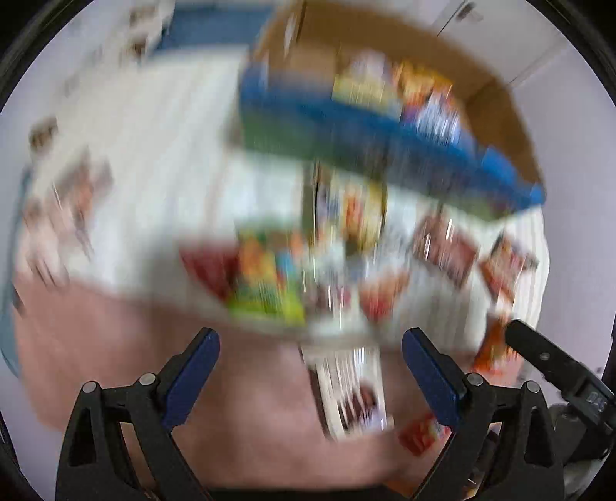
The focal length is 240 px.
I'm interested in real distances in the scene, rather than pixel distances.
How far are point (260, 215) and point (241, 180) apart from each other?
43mm

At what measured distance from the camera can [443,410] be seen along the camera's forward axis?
0.07 meters

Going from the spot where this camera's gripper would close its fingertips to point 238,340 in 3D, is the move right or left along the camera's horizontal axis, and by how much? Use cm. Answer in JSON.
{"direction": "left", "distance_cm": 6.7}

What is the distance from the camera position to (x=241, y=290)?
196mm

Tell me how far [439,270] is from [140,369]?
1.083 ft

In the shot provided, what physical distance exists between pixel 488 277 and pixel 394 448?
258mm

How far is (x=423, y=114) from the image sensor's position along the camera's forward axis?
223 mm

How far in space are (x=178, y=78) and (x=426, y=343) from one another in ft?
1.23

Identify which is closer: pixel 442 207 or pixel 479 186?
pixel 479 186

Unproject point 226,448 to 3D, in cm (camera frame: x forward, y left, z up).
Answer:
(19.3, 9.2, -21.0)

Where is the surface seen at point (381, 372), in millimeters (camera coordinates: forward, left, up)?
(217, -75, -113)

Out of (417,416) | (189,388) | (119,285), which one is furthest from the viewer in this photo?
(417,416)

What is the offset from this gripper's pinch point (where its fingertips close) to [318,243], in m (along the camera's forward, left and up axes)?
(0.079, -0.009, 0.050)

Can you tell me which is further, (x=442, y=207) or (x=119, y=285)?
(x=442, y=207)

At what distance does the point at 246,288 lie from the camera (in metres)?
0.20

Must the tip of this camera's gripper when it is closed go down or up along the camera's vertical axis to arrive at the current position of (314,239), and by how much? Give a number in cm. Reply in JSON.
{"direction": "up", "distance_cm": 5.4}

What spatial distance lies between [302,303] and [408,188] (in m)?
0.16

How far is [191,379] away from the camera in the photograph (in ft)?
0.26

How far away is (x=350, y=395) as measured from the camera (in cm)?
20.8

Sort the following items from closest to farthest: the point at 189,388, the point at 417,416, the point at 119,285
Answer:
the point at 189,388 → the point at 119,285 → the point at 417,416

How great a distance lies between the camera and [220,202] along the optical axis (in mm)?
220

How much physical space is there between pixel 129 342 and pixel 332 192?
25.5 centimetres

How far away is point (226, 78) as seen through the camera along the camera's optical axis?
22.7 centimetres

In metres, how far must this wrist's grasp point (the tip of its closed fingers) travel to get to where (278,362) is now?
0.11

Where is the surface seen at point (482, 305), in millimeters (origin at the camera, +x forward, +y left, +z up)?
(237, -218, -55)

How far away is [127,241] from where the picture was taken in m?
0.19
